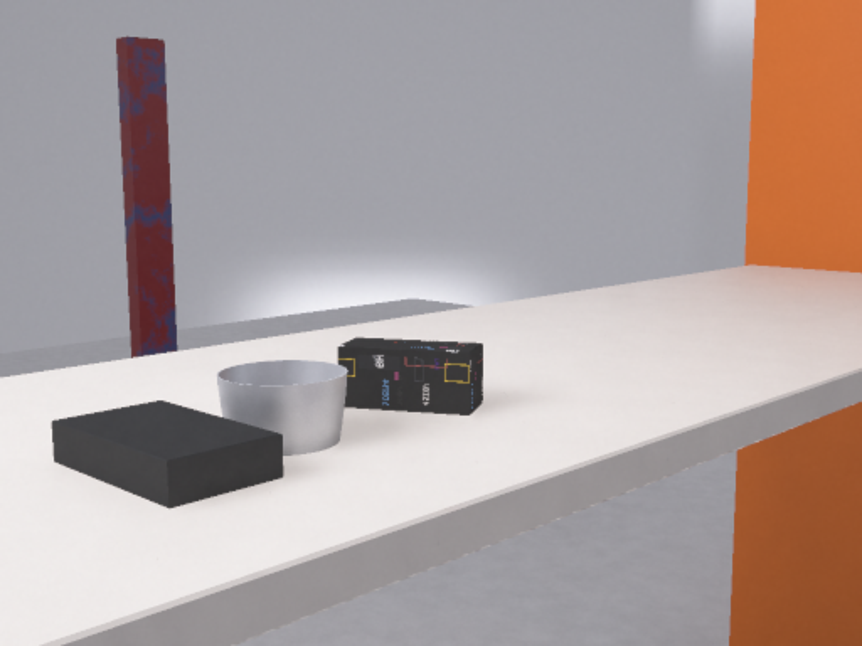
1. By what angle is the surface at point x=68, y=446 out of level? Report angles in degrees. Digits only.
90
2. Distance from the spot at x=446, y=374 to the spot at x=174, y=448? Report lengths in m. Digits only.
0.23
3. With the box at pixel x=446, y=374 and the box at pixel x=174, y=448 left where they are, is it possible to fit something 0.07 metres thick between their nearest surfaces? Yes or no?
Yes.
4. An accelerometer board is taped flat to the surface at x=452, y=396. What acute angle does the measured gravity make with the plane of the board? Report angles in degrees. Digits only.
0
